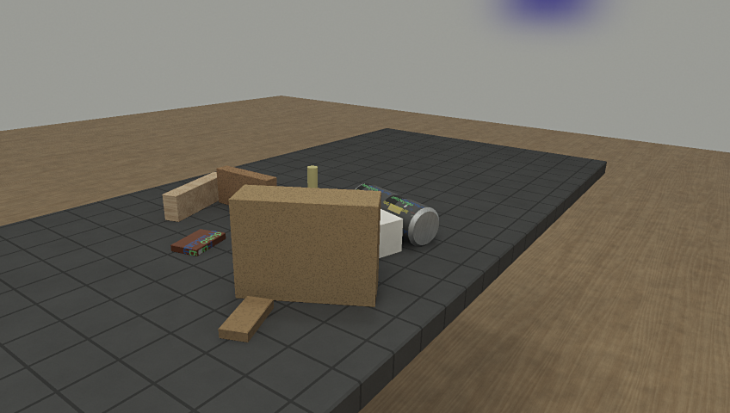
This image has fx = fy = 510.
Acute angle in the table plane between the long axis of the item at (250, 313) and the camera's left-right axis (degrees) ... 78
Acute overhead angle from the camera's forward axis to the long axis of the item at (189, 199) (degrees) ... 17
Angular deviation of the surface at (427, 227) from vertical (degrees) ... 0
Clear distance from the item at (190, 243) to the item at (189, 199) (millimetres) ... 62
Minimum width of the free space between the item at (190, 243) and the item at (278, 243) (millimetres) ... 88
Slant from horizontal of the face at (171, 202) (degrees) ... 90
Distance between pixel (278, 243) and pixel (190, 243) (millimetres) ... 185
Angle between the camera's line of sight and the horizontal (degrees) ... 19
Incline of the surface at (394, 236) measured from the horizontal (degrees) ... 90
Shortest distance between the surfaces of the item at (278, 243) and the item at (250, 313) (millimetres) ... 11
